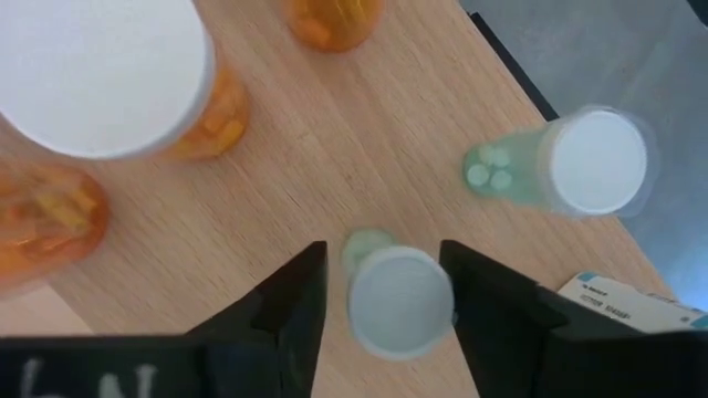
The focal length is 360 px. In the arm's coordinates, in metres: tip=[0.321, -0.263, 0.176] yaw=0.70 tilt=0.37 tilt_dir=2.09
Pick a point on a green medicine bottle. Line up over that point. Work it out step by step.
Green medicine bottle: at (398, 299)
Going straight down, the gripper lands at: (389, 257)
Gap right in the picture: about -0.002 m
Gap up in the picture: about -0.005 m
Picture right, in the arm's axes = (cos(yaw), sin(yaw)) = (cos(0.70), sin(0.70)) = (0.765, 0.644)
Picture up, in the arm's axes = (-sin(yaw), cos(yaw)) = (-0.644, 0.765)
Move = gap right * picture right + gap up * picture up = -0.002 * (0.765, 0.644) + (-0.005) * (-0.644, 0.765) = (0.002, -0.005) m
Target = tip + move = (0.321, -0.263) + (0.002, -0.005) = (0.323, -0.268) m
Length of the move = sqrt(0.002^2 + (-0.005)^2) = 0.005 m
Lined up before moving (within 0.02 m)? 0.005 < 0.02, so yes
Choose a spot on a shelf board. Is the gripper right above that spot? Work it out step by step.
Shelf board: at (333, 166)
Going straight down, the gripper lands at: (389, 257)
Gap right in the picture: about -0.017 m
Gap up in the picture: about 0.031 m
Picture right, in the arm's axes = (cos(yaw), sin(yaw)) = (cos(0.70), sin(0.70)) = (0.765, 0.644)
Picture up, in the arm's axes = (-sin(yaw), cos(yaw)) = (-0.644, 0.765)
Move = gap right * picture right + gap up * picture up = -0.017 * (0.765, 0.644) + 0.031 * (-0.644, 0.765) = (-0.033, 0.013) m
Target = tip + move = (0.321, -0.263) + (-0.033, 0.013) = (0.288, -0.250) m
Length of the move = sqrt((-0.033)^2 + 0.013^2) = 0.035 m
Lined up (within 0.02 m)? 0.035 >= 0.02, so no
